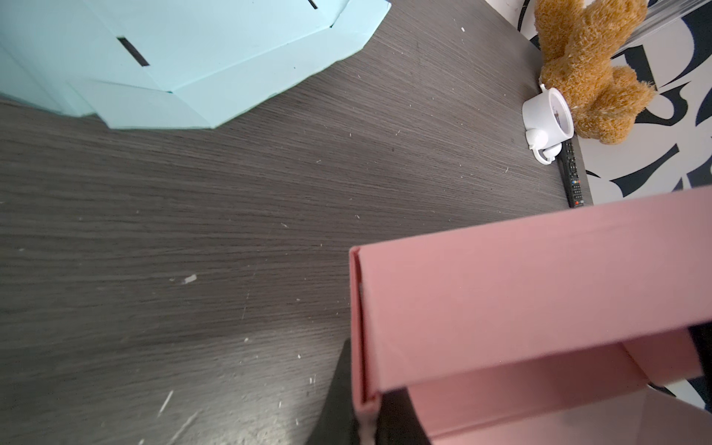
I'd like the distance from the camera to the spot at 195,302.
5.6 in
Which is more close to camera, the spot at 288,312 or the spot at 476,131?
the spot at 288,312
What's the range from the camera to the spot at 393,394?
2.6 in
